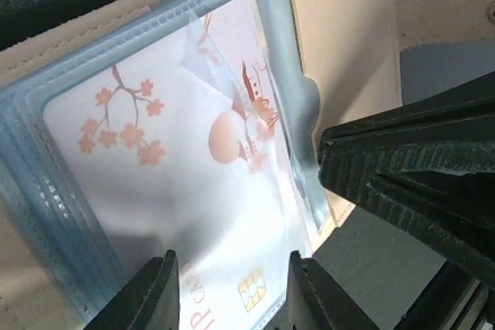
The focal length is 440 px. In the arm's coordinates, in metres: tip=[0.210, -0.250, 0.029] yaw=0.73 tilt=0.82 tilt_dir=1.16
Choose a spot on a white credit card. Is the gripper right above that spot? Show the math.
White credit card: pixel (173, 158)
Going straight down, the gripper lands at: (185, 256)
Error right in the picture ≈ -0.004 m
Error up in the picture ≈ 0.025 m
Picture right, in the arm's axes = (cos(yaw), sin(yaw)) = (cos(0.73), sin(0.73)) = (0.745, 0.667)
Picture up, in the arm's axes = (-sin(yaw), cos(yaw)) = (-0.667, 0.745)
Move = error right × picture right + error up × picture up = -0.004 × (0.745, 0.667) + 0.025 × (-0.667, 0.745) = (-0.020, 0.016) m
New position = tip + move = (0.210, -0.250) + (-0.020, 0.016) = (0.190, -0.234) m
Length of the move = √((-0.020)² + 0.016²) = 0.026 m
Lined up (within 0.02 m)? 0.026 ≥ 0.02, so no
